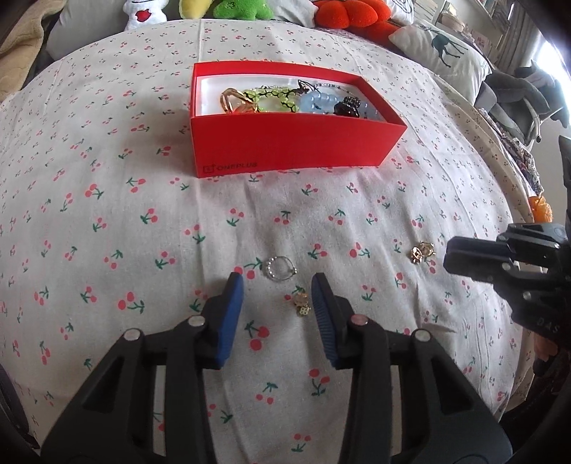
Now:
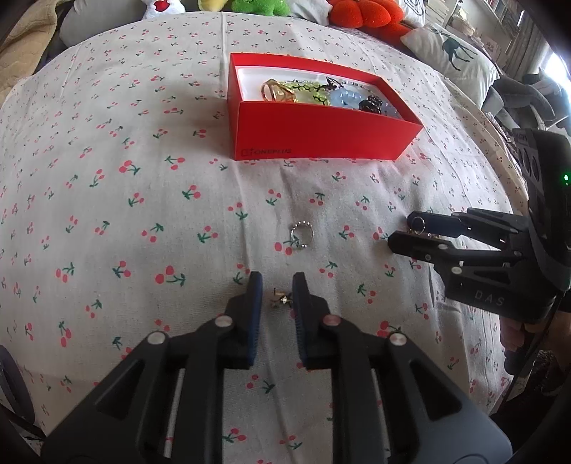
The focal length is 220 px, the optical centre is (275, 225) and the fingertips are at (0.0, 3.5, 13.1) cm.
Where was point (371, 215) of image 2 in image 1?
[347, 229]
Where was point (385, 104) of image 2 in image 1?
[365, 105]
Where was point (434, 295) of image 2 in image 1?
[421, 317]
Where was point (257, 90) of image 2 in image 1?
[218, 100]
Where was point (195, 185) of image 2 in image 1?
[153, 208]
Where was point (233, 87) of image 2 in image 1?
[192, 101]
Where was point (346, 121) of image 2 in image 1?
[317, 128]
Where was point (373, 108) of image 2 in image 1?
[350, 111]
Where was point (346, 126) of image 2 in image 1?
[317, 133]
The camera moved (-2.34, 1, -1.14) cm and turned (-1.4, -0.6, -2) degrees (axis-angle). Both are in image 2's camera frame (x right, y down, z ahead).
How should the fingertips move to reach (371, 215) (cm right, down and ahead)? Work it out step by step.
In image 1: (347, 229)
Lens distortion: too large to triangulate
Depth by eye ≈ 16.4 cm
Right of the camera ≈ 7.6 cm
Down from the camera ≈ -0.8 cm
From the fingertips = (right, down, depth) - fingertips = (7.6, -0.8, 16.4) - (0.0, 3.5, 13.1) = (7.6, -4.3, 3.3) cm
If I closed now, would that point be between the fingertips? no
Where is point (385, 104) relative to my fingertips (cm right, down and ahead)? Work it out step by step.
In image 1: (365, 105)
Lens distortion: too large to triangulate
Depth by eye ≈ 18.3 cm
Right of the camera ≈ 11.5 cm
Down from the camera ≈ -12.6 cm
From the fingertips = (right, down, depth) - fingertips = (11.5, -12.6, 18.3) - (0.0, 3.5, 13.1) = (11.5, -16.1, 5.2) cm
If I closed now, would that point be between the fingertips? no
